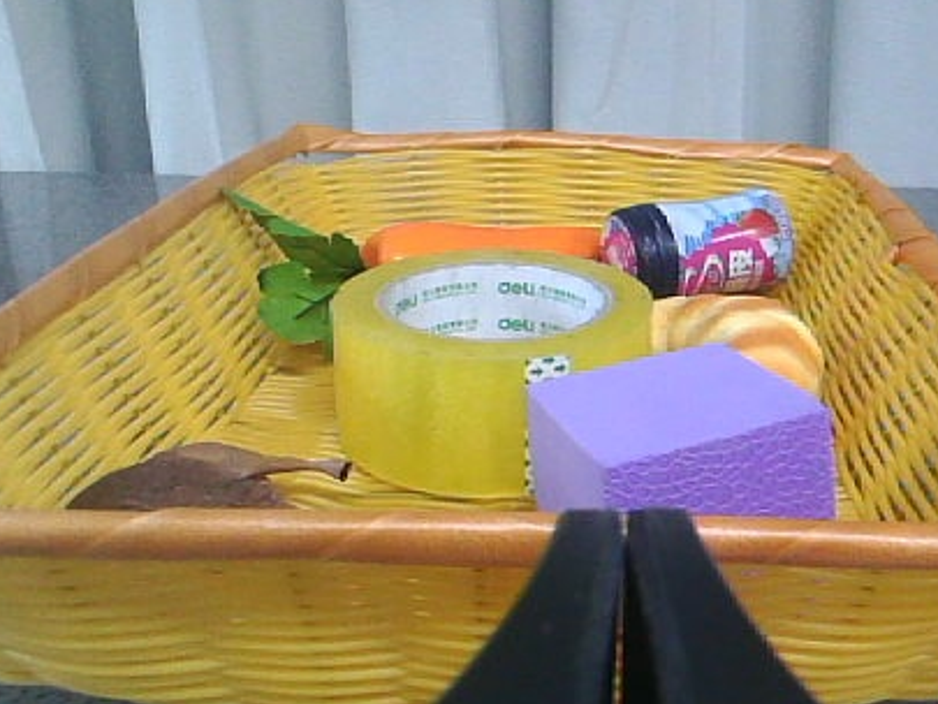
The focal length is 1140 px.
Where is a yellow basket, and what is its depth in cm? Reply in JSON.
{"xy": [469, 536], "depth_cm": 21.0}
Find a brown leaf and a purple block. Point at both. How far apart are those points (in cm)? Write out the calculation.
Brown leaf: at (188, 478), depth ~ 29.2 cm
Purple block: at (684, 438), depth ~ 25.6 cm
Difference across the image ~ 12.5 cm
Depth difference = 29.2 - 25.6 = 3.6 cm
Total distance = sqrt(difference across the image**2 + depth difference**2) = sqrt(12.5**2 + 3.6**2) = 13.0 cm
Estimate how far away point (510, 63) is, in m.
0.723
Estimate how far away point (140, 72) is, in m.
0.732
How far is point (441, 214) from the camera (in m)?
0.562
